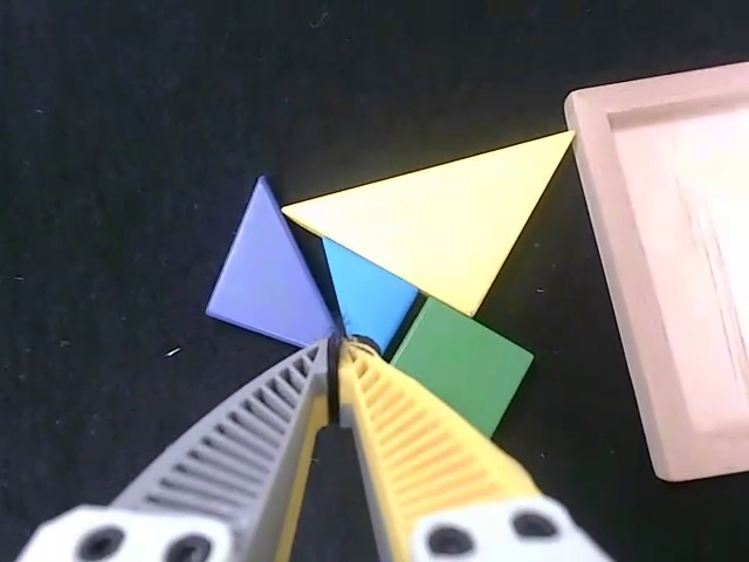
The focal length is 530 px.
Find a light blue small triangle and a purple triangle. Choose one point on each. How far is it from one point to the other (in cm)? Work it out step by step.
Light blue small triangle: pixel (365, 299), depth ≈ 15.9 cm
Purple triangle: pixel (267, 272), depth ≈ 16.2 cm
Difference in the image plane ≈ 3.1 cm
Depth difference = 16.2 - 15.9 = 0.3 cm
Distance = √(difference in the image plane² + depth difference²) = √(3.1² + 0.3²) = 3.1 cm
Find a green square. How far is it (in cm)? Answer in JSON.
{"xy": [461, 363], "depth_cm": 15.4}
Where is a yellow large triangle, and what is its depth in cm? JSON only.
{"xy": [445, 217], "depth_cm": 16.4}
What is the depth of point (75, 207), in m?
0.186
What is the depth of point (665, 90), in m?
0.167
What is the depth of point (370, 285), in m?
0.160
